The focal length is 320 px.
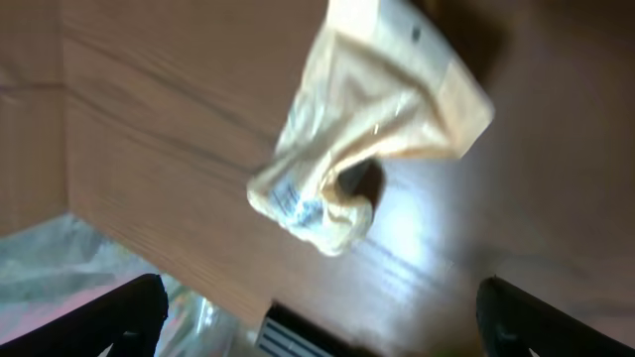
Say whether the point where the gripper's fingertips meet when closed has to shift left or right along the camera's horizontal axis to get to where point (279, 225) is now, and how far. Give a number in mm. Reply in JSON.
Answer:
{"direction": "left", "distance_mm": 42}

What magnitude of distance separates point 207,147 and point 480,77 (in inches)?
10.42

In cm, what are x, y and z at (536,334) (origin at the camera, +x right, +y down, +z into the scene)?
(4.7, 3.4, 6.9)

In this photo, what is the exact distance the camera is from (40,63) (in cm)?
36.6

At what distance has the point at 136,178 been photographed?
0.402m

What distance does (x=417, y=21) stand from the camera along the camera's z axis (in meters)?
0.201

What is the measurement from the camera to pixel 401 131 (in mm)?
211

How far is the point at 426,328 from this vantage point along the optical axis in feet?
1.040

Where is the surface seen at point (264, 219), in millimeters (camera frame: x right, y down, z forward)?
(-60, 44, 348)

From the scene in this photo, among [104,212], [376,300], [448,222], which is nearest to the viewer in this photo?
[448,222]

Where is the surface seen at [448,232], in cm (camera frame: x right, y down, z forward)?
(11.1, 4.6, 27.7)

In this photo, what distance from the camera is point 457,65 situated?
178 millimetres

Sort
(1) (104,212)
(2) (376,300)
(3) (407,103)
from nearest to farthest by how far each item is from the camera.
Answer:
(3) (407,103) < (2) (376,300) < (1) (104,212)

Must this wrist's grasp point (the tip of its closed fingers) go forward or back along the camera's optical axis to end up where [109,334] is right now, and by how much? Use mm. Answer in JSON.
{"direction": "back", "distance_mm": 22}

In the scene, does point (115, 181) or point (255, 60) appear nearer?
point (255, 60)

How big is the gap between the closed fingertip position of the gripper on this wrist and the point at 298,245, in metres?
0.250

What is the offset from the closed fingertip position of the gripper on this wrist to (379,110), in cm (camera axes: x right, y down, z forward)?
(4.2, -8.0, 12.5)

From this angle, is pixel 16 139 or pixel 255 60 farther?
pixel 16 139

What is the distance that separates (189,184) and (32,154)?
0.701 ft

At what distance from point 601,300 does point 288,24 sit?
33.6 centimetres

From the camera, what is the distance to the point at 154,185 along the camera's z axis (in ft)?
1.294

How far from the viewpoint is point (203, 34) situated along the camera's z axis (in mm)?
304

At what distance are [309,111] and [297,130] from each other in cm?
2.3

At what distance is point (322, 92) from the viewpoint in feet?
0.865

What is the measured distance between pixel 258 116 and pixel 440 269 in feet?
0.724

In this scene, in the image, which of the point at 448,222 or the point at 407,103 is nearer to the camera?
the point at 407,103

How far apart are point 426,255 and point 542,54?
0.180 meters
